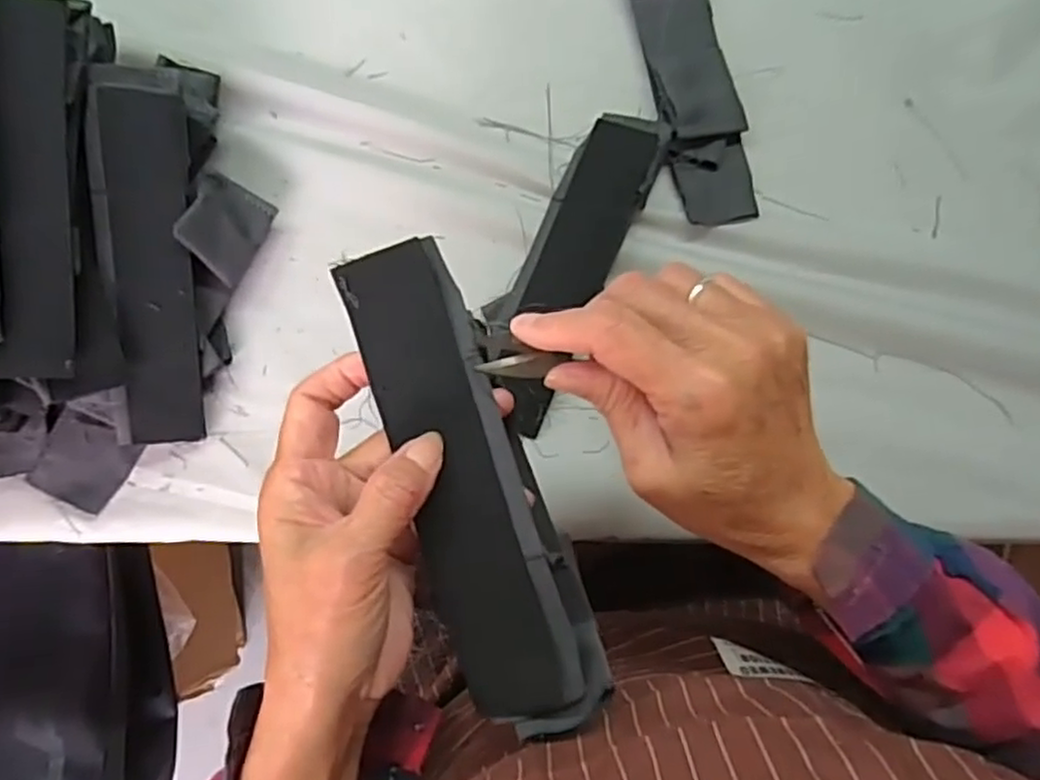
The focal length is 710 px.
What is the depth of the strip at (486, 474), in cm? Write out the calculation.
Edge pixels: (387, 246), (557, 734)
Physical size ≈ 20.1 cm
Apparent size = √((557 − 387)² + (734 − 246)²) = 517 px
Depth = focal length × physical size / apparent size = 710 × 20.1 / 517 = 27.6 cm
